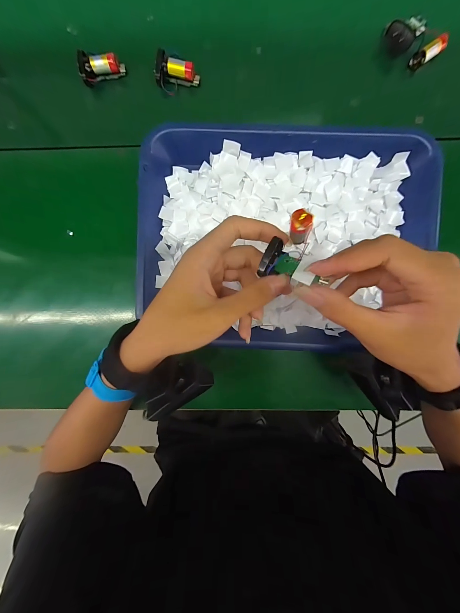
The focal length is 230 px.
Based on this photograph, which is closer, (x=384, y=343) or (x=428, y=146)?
(x=384, y=343)

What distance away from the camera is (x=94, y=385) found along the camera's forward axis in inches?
7.93

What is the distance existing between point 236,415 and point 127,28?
21.51 inches

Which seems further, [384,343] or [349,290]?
[349,290]

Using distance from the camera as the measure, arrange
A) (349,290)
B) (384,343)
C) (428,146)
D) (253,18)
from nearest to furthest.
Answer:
1. (384,343)
2. (349,290)
3. (428,146)
4. (253,18)

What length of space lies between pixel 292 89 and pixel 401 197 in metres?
0.20

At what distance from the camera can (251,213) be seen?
10.82 inches

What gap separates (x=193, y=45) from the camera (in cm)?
27.9

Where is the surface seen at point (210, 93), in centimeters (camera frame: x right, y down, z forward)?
(-2.6, -27.7, 29.5)

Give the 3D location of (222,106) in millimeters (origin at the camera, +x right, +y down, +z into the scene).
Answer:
(-10, -268, 304)

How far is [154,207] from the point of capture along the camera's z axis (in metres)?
0.27

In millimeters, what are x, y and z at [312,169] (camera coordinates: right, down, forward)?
(101, -168, 277)

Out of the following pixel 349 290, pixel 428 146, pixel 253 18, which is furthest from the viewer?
pixel 253 18

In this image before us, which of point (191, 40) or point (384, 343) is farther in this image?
point (191, 40)

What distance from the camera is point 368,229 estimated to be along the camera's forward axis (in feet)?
0.90

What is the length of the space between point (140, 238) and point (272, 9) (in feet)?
1.05

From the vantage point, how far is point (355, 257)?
145 mm

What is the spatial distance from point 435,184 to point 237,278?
0.827ft

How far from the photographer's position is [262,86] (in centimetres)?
29.7

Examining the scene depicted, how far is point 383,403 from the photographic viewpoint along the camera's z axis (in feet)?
0.71

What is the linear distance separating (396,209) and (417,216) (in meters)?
0.02

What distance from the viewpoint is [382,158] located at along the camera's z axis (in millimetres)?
271

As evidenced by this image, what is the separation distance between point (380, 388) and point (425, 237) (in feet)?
0.60
